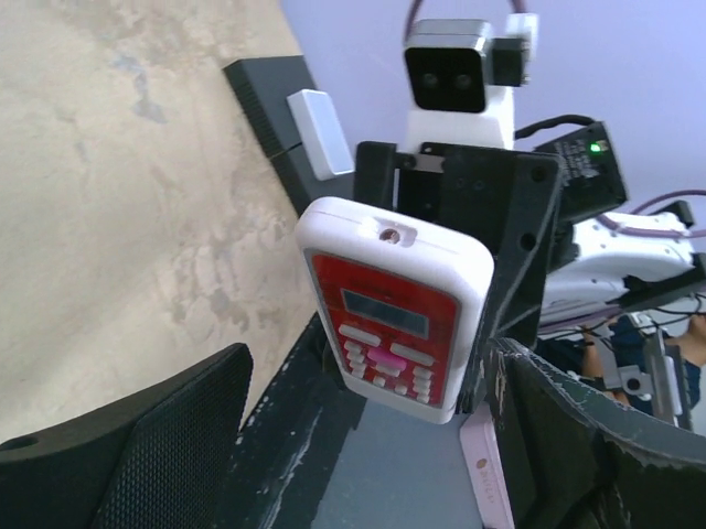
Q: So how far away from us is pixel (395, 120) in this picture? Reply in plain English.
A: From where the picture was taken, pixel (395, 120) is about 749 mm away.
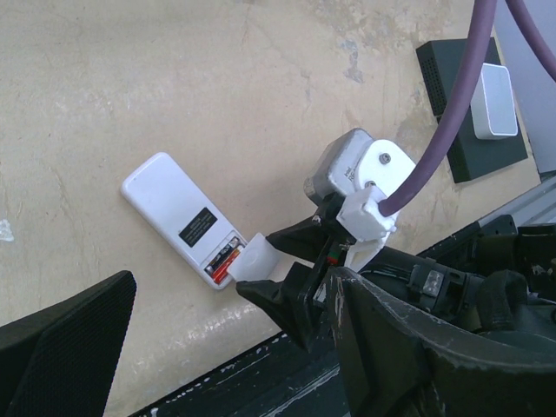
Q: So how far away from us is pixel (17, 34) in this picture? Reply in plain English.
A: From where the picture was taken, pixel (17, 34) is about 294 mm away.
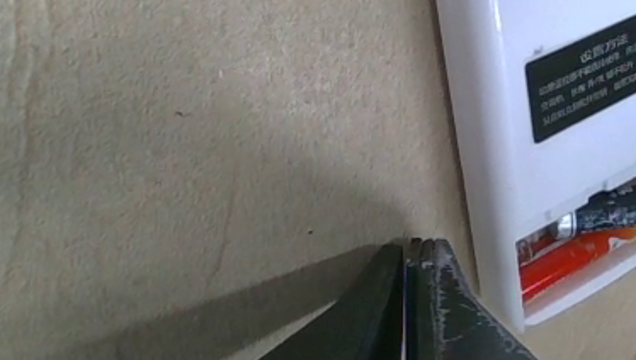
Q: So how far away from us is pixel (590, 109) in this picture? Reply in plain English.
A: From where the picture was taken, pixel (590, 109) is about 136 mm away.
